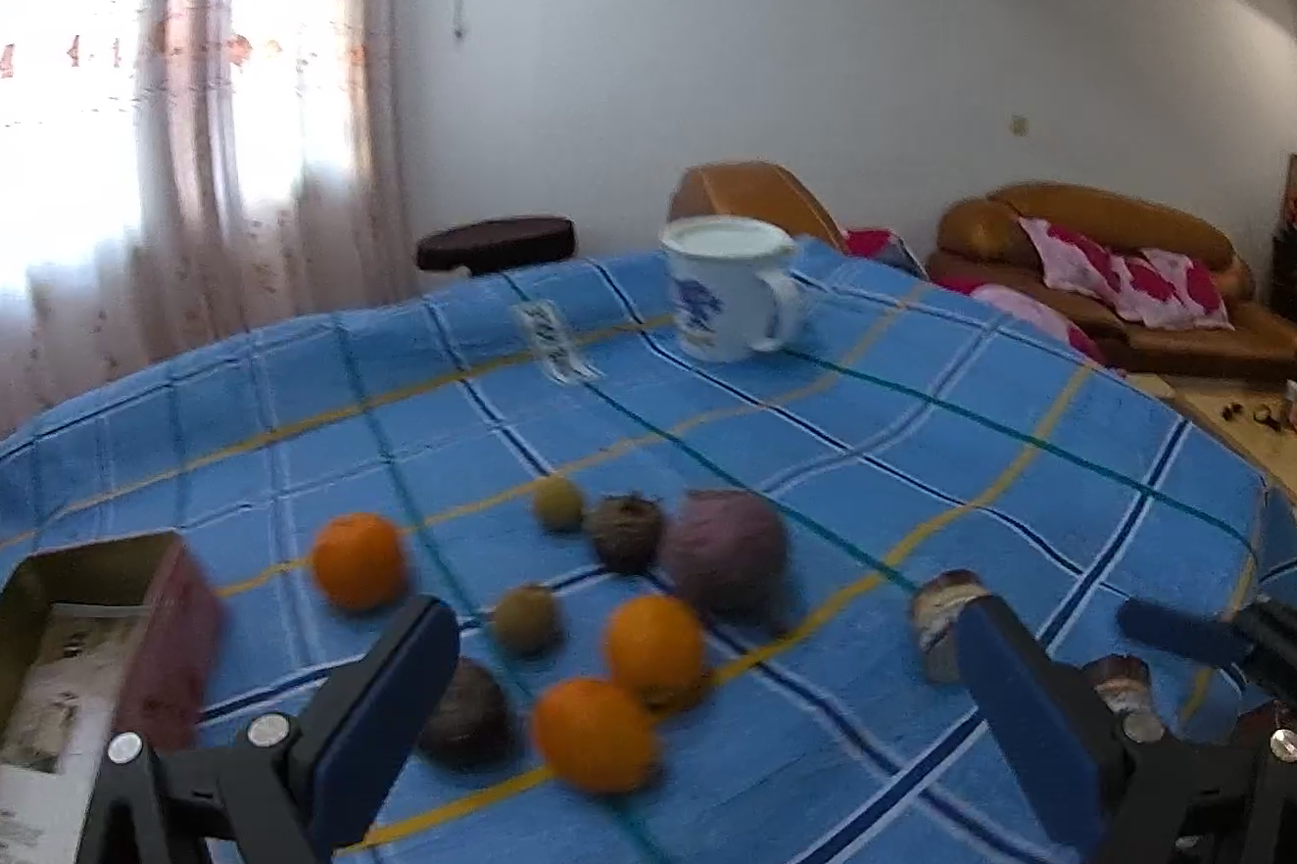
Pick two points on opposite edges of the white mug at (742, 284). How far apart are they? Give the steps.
Real size ~ 9.2 cm
Endpoints: (671, 296), (790, 277)
Apparent size = sqrt((790 - 671)**2 + (296 - 277)**2) = 121 px
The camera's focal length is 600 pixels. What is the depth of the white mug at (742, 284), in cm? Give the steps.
Distance from the camera = focal length * real size / apparent size = 600 * 9.2 / 121 = 45.6 cm
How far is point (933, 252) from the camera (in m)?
2.572
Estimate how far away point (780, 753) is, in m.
0.174
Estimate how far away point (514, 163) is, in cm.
226.7
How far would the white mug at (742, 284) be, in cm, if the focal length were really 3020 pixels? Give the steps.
Distance from the camera = focal length * real size / apparent size = 3020 * 9.2 / 121 = 229.6 cm
